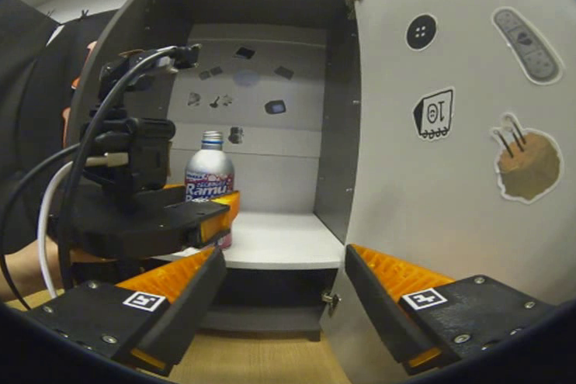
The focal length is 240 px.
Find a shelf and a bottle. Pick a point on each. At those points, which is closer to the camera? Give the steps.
Shelf: at (282, 242), depth ≈ 37.5 cm
Bottle: at (209, 168), depth ≈ 30.2 cm
Depths: 30.2 < 37.5
Closer: bottle
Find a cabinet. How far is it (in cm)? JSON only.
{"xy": [150, 20], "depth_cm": 30.0}
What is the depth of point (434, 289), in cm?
6.6
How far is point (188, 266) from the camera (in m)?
0.116
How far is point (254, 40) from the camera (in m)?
0.567
